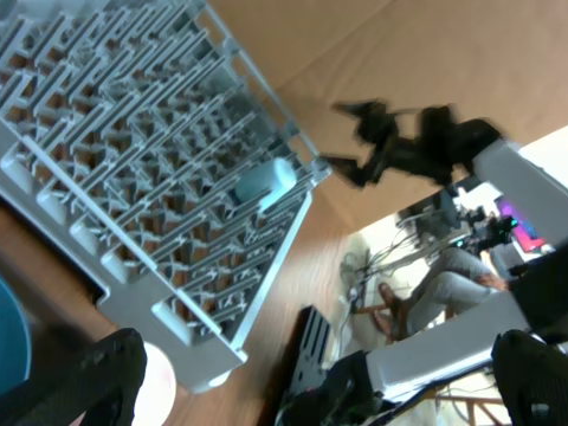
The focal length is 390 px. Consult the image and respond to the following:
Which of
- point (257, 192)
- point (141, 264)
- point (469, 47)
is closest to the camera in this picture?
point (141, 264)

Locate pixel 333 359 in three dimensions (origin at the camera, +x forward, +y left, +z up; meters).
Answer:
(0.671, -0.088, -0.258)

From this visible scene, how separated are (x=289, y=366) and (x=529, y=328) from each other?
1.183 ft

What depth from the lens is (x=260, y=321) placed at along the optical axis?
60.4 centimetres

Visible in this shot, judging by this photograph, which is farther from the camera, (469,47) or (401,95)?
(401,95)

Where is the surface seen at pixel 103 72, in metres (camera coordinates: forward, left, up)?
(0.558, 0.249, 0.195)

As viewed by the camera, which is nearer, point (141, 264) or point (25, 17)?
point (141, 264)

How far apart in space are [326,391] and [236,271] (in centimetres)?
21.1

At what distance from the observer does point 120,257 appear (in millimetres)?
401

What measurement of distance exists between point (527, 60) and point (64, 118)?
773 mm

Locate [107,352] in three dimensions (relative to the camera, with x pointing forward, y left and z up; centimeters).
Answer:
(8.3, 3.6, -2.9)

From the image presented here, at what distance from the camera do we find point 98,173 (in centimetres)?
47.7

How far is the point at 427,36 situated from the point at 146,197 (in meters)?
0.600

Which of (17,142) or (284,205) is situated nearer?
(17,142)

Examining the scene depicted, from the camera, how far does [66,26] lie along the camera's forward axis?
1.638 feet

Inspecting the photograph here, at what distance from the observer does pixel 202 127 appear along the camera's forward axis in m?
0.684

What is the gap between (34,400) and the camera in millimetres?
64

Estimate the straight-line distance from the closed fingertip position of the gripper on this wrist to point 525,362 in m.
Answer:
0.047

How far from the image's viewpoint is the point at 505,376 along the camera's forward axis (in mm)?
87

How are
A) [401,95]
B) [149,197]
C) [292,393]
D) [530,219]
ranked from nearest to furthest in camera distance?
1. [530,219]
2. [149,197]
3. [292,393]
4. [401,95]

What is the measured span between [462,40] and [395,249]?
221.6 centimetres

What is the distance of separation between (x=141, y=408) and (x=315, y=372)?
346 millimetres

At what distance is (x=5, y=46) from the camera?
44.3cm

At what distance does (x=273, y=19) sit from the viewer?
2.616ft

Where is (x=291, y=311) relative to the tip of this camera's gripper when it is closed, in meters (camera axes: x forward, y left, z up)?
(0.574, -0.006, -0.138)

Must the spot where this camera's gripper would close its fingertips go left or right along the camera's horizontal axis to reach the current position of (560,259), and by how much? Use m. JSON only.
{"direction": "right", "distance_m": 0.283}

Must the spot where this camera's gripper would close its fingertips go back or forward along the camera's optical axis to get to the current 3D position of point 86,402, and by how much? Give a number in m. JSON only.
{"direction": "back", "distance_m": 0.018}
